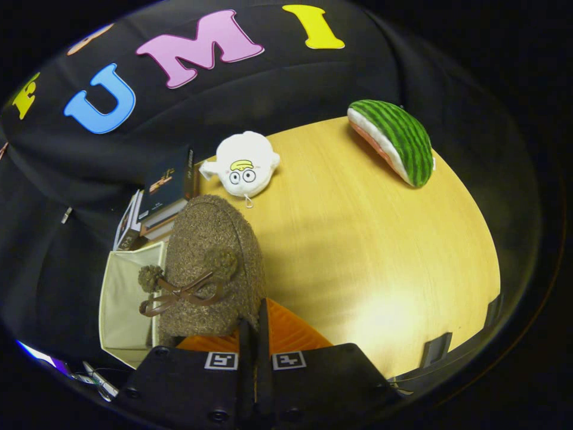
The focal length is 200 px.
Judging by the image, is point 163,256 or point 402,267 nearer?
point 163,256

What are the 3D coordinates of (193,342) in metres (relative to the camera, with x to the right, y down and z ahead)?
(-0.047, 0.080, 0.075)

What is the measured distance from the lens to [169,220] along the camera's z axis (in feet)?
1.353

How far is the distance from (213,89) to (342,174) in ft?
1.774

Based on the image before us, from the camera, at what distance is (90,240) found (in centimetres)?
67.1

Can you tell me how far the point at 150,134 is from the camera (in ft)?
1.868

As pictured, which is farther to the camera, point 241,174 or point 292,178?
point 292,178

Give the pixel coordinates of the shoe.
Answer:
[213, 263]

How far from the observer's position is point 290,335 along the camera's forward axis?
0.289 ft

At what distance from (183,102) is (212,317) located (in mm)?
747

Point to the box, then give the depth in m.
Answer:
(125, 304), 0.262 m

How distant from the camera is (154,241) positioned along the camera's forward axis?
1.520 feet

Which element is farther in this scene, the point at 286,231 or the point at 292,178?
the point at 292,178

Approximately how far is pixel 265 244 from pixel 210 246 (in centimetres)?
28.6

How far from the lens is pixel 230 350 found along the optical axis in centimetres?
7.3

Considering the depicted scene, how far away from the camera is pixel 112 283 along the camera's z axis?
0.254 m

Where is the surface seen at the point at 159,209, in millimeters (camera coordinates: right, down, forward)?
(-292, -18, 386)

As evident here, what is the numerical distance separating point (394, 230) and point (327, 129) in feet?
1.405

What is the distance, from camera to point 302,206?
1.433 ft
